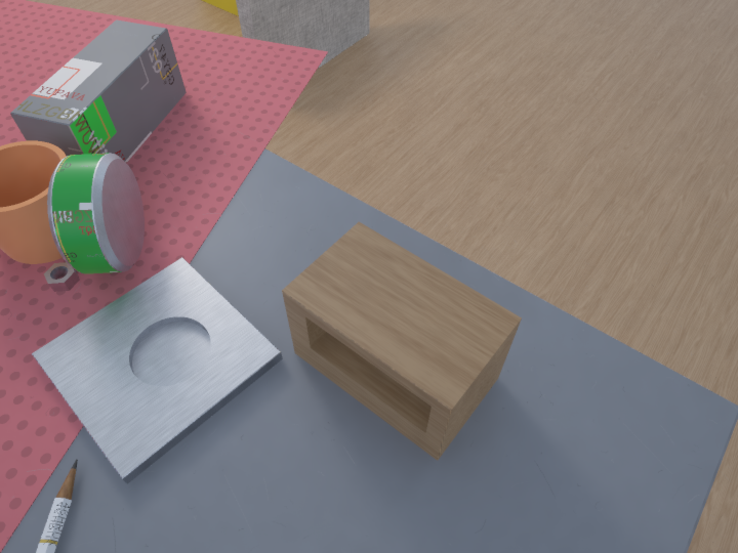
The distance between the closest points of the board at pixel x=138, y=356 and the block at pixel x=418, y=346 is 0.4 inches.
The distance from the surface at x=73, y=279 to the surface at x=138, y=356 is 3.6 inches.
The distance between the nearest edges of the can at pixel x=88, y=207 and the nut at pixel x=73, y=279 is 0.3 inches.
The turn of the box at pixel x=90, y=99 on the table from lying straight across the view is 73 deg.
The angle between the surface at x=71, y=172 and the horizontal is 3 deg.
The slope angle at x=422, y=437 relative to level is 90 deg.
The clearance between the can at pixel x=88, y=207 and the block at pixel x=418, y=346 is 5.3 inches.
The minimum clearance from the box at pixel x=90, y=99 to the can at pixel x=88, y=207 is 1.3 inches.
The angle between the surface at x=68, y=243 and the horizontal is 70 deg.
